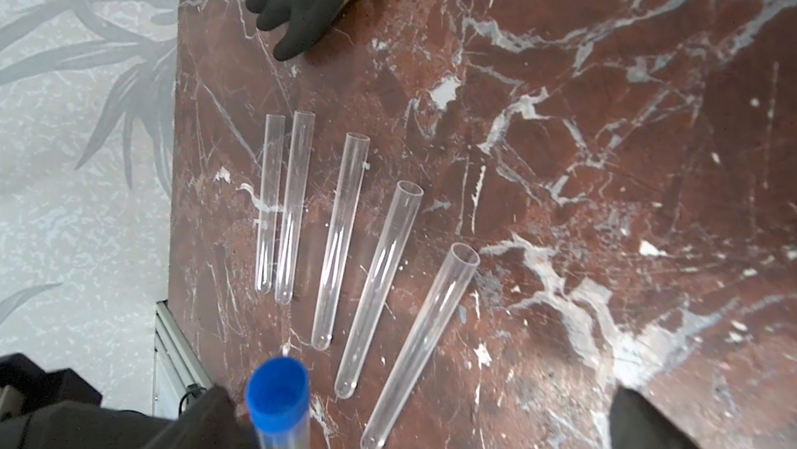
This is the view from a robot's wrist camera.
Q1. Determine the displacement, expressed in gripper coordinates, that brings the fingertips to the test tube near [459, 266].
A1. 0.020 metres to the right / 0.054 metres down / 0.111 metres forward.

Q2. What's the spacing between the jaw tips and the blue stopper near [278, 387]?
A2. 0.039 metres.

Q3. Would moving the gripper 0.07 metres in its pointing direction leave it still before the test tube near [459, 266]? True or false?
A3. True.

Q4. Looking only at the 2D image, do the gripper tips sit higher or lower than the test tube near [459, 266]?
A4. Lower.

